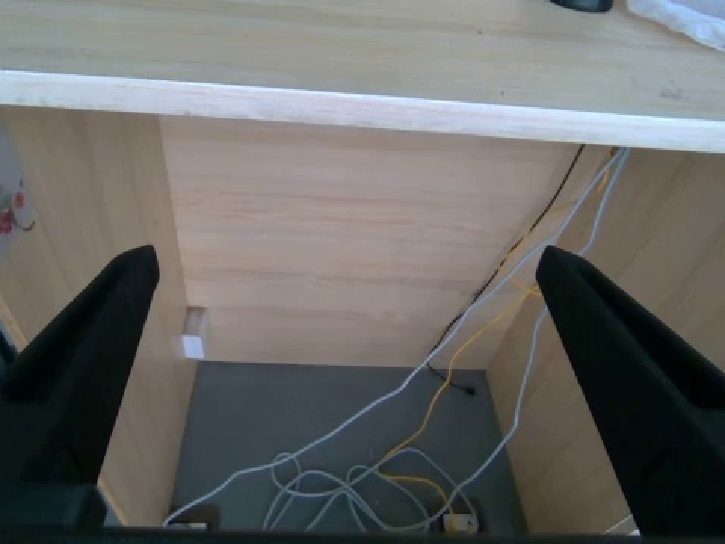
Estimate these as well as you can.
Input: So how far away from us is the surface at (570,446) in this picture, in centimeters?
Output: approx. 97.6 centimeters
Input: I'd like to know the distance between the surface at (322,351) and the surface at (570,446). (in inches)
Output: approx. 22.6 inches
